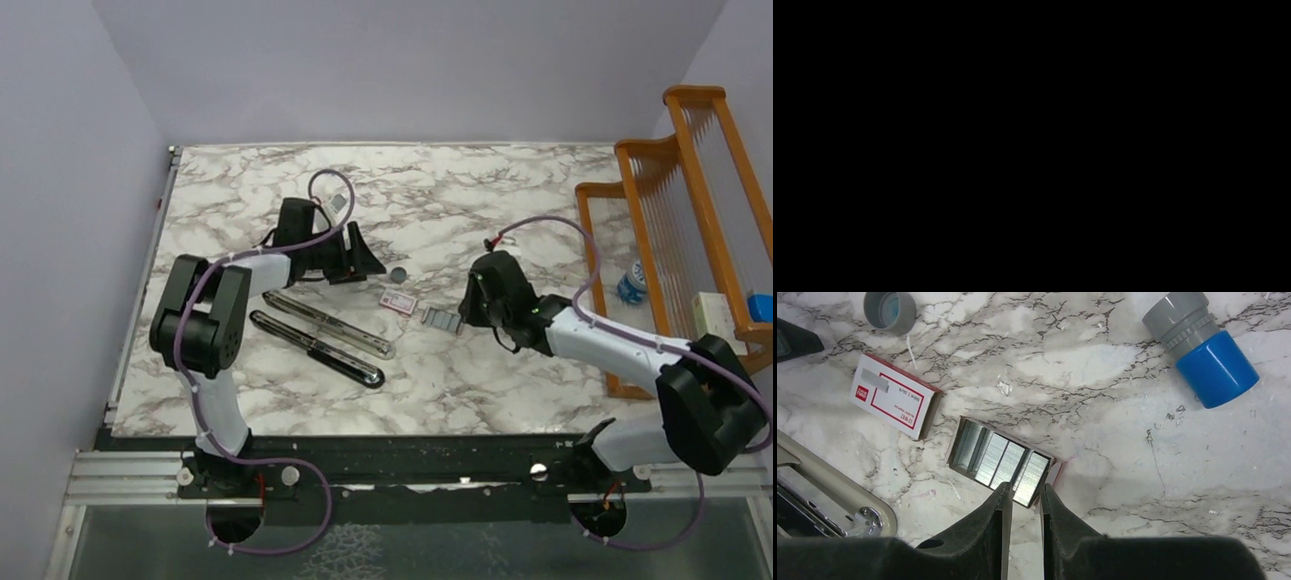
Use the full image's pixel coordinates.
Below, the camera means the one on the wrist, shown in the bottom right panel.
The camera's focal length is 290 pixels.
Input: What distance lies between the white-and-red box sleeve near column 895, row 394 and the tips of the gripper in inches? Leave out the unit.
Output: 5.2
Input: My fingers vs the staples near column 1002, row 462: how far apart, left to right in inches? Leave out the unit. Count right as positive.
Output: -0.8
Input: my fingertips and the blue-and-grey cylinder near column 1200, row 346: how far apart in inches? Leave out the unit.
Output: 4.4
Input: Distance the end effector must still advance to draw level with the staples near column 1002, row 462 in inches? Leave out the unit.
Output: 1.7
